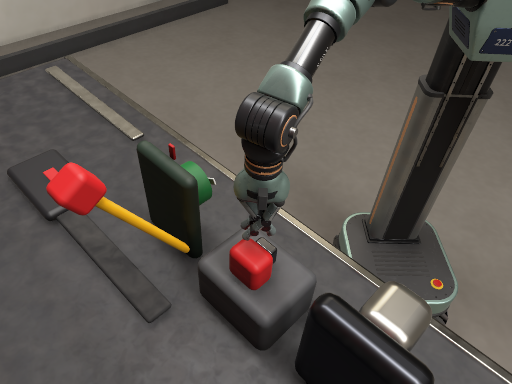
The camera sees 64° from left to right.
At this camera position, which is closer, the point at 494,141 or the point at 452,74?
the point at 452,74

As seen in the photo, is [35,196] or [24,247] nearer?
[24,247]

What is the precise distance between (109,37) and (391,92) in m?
2.34

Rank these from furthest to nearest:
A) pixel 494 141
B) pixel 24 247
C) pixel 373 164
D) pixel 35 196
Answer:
1. pixel 494 141
2. pixel 373 164
3. pixel 35 196
4. pixel 24 247

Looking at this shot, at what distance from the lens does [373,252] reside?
1691 mm

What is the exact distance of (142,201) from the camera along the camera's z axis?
1059 mm

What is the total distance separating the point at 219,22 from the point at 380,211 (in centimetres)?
289.3

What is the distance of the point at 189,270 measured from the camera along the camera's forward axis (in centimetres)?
91.7

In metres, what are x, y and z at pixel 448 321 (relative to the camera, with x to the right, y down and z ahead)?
(0.829, 0.558, 1.761)

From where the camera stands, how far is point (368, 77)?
3.23 metres

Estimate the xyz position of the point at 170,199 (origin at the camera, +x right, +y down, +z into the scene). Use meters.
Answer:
(-0.179, 0.016, 0.855)

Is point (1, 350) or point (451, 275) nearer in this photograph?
point (1, 350)

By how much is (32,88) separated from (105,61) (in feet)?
6.46

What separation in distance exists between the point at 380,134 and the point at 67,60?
1.92 metres

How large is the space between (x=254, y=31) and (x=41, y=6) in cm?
179.4

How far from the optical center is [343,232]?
176.4 cm

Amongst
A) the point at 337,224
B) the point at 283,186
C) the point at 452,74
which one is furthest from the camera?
the point at 337,224

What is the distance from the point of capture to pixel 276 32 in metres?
3.74

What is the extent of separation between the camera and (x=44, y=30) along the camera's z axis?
3491mm

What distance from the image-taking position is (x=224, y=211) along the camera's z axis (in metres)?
1.05

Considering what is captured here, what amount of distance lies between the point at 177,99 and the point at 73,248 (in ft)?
6.87

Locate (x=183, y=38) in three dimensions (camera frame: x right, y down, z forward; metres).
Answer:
(-0.632, -1.338, 3.563)

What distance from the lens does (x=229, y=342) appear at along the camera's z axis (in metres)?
0.80
